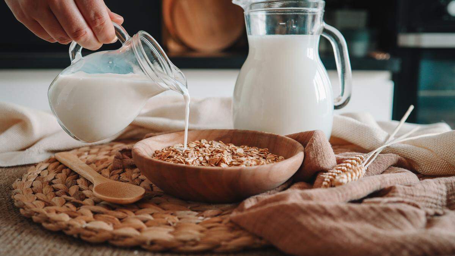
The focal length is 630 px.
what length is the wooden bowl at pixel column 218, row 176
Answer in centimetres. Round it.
16 centimetres
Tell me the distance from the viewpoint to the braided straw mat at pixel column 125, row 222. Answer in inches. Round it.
23 inches
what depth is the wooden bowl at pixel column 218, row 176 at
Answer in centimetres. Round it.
58 centimetres
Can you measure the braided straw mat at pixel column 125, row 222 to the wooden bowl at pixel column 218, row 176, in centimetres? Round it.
10 centimetres
